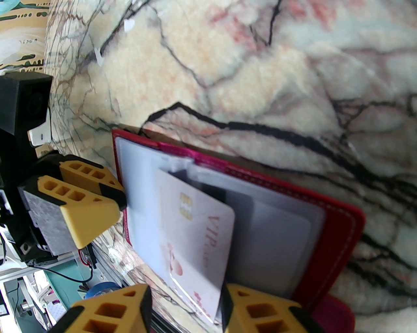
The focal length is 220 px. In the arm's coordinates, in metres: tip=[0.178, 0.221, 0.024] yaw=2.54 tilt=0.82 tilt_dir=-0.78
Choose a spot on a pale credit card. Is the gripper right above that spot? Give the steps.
Pale credit card: at (195, 234)
Spot straight below the gripper: (210, 264)
Gap right in the picture ≈ -0.011 m
Gap up in the picture ≈ 0.013 m
Picture right, in the arm's axes = (cos(yaw), sin(yaw)) = (cos(2.54), sin(2.54)) = (-0.824, 0.566)
Picture up, in the arm's axes = (-sin(yaw), cos(yaw)) = (-0.566, -0.824)
Move = gap right · picture right + gap up · picture up = -0.011 · (-0.824, 0.566) + 0.013 · (-0.566, -0.824) = (0.002, -0.017) m
New position = tip + move = (0.178, 0.221) + (0.002, -0.017) = (0.180, 0.204) m
Distance to move = √(0.002² + (-0.017)²) = 0.017 m
Lined up (within 0.02 m)? 0.017 < 0.02, so yes
